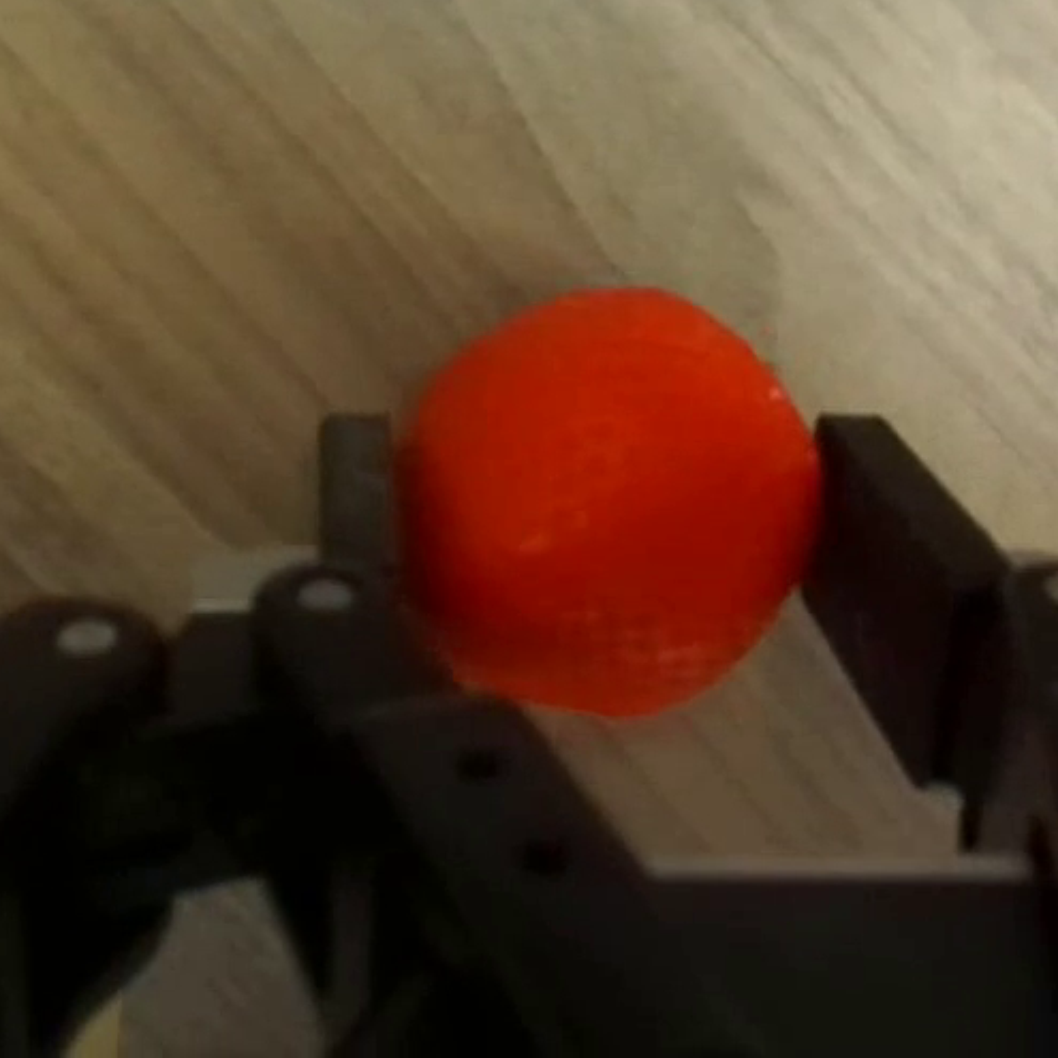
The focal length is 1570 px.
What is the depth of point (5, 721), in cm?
10.7
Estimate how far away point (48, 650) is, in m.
0.114
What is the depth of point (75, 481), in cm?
18.5
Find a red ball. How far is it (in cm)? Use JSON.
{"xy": [605, 445], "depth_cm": 15.2}
